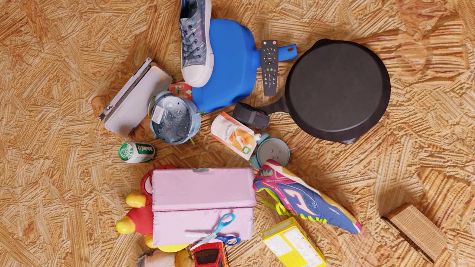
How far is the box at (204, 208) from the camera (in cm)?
75.8
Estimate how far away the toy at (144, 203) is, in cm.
82.7
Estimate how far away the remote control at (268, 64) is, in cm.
76.3
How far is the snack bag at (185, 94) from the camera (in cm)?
86.6
